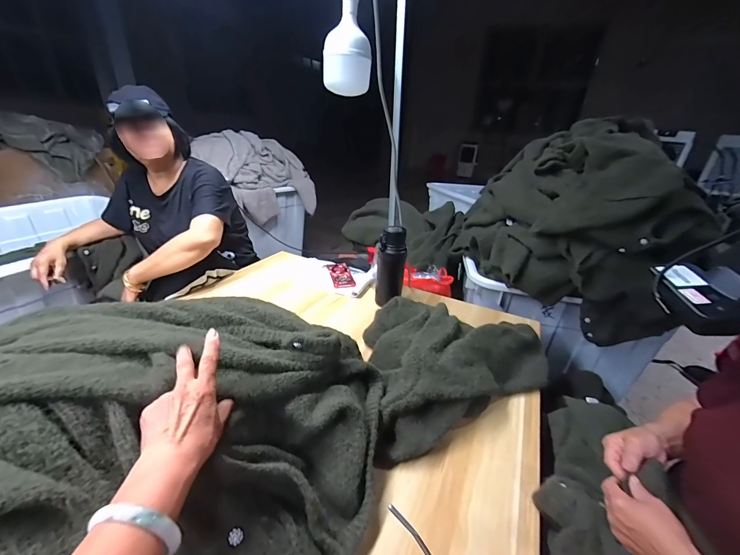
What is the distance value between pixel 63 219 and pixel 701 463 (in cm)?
231.1

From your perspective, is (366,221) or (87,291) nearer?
(87,291)

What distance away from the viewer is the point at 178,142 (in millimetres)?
999

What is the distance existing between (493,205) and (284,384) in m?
0.95

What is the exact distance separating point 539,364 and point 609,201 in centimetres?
47.3

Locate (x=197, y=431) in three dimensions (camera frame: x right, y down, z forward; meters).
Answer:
(-0.182, 0.163, 0.331)

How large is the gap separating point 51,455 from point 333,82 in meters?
0.87

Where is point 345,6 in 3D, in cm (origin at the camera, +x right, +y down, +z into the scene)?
(-5.8, -65.3, 75.4)

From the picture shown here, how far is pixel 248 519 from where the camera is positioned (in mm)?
363

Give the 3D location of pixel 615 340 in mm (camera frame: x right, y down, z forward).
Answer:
(723, 185, 921)

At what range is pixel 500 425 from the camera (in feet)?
1.97

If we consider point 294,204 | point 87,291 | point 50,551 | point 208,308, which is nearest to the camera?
point 50,551

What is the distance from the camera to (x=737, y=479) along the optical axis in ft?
1.39

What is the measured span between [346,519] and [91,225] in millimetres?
1208

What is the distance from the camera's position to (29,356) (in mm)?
371

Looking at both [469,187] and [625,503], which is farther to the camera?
[469,187]

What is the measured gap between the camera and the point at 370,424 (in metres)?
0.50

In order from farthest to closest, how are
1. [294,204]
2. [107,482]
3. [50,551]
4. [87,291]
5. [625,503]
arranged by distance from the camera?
[294,204] > [87,291] > [625,503] > [107,482] > [50,551]

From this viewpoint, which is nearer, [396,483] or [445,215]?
[396,483]

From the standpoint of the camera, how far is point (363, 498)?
0.44 meters

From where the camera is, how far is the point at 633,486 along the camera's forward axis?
440mm

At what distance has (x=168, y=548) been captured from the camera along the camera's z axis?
252 mm

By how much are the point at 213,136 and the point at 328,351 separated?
182.4cm
